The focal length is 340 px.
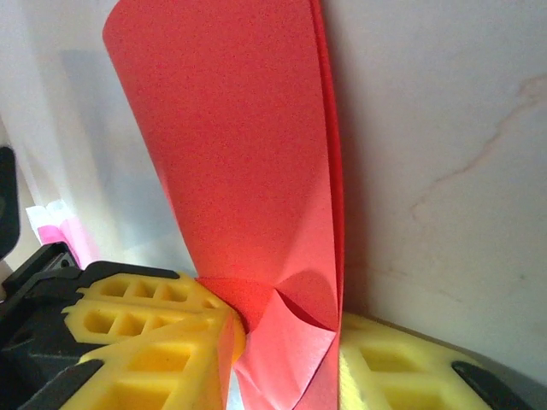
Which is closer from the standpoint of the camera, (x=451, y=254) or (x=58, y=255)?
(x=451, y=254)

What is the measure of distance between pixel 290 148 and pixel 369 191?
0.075 ft

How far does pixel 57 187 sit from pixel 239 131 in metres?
0.350

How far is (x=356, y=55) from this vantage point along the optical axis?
67 millimetres

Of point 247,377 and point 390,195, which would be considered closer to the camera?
point 390,195

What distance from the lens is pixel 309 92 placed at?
7.5cm

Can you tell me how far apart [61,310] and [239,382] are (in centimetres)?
8.1

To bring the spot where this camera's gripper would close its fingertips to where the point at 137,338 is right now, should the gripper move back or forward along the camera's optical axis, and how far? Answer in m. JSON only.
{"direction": "back", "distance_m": 0.021}

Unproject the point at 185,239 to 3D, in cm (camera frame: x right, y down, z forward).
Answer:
(-3.9, 1.5, 14.9)

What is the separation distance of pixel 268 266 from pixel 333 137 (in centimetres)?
5.0

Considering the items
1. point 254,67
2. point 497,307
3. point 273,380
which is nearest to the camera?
point 497,307

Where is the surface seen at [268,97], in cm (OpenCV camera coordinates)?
(-0.1, -2.7, 8.5)

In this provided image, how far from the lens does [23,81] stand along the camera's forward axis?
0.326 meters

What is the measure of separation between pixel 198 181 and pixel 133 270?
56 millimetres

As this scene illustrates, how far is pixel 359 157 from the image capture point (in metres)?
0.074

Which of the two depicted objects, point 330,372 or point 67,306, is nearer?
point 330,372

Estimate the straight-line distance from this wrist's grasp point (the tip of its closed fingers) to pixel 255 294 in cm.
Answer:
2.6

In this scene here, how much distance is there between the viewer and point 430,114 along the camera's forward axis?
2.37 inches

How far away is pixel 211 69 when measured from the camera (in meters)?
0.098

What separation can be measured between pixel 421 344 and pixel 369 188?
35 millimetres

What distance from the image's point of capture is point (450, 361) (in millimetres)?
63

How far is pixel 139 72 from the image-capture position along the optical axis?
0.131 m

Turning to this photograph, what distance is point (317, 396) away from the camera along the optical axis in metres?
0.107

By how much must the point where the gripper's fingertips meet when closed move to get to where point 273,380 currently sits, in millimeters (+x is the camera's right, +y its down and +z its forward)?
(-1, 30, 27)

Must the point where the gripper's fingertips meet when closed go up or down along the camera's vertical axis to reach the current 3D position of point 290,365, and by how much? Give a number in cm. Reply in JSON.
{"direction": "down", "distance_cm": 1.9}

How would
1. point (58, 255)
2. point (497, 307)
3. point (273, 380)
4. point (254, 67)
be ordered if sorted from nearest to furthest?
point (497, 307) → point (254, 67) → point (273, 380) → point (58, 255)

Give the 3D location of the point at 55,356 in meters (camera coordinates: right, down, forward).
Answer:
(-0.068, 0.048, 0.105)
